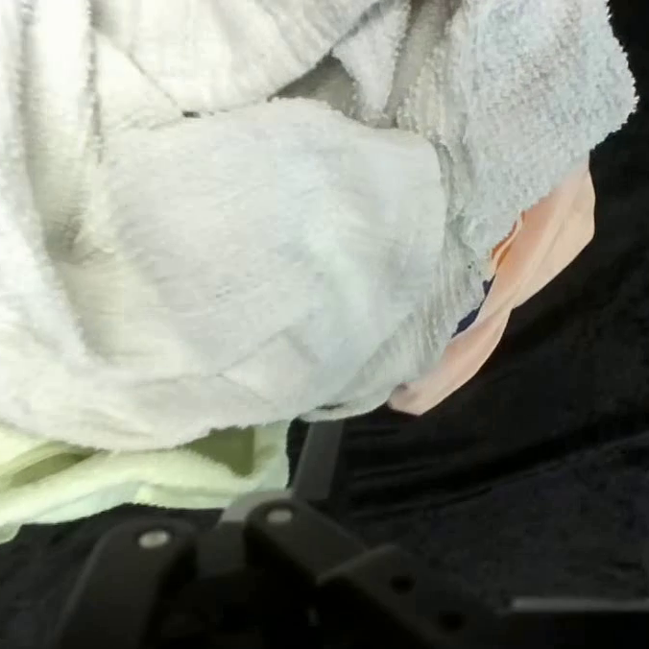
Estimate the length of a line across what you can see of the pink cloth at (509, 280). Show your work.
Physical size ≈ 15.4 cm
Edge pixels: (398, 410), (592, 185)
Size in the image = √((592 - 398)² + (410 - 185)²) = 297 px
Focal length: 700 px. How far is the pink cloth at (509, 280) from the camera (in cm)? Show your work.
Depth = focal length × physical size / size in the image = 700 × 15.4 / 297 = 36.3 cm
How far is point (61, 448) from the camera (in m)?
0.239
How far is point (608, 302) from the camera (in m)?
0.391
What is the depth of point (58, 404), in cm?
22.3
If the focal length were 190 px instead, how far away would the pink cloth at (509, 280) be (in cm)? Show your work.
Depth = focal length × physical size / size in the image = 190 × 15.4 / 297 = 9.9 cm
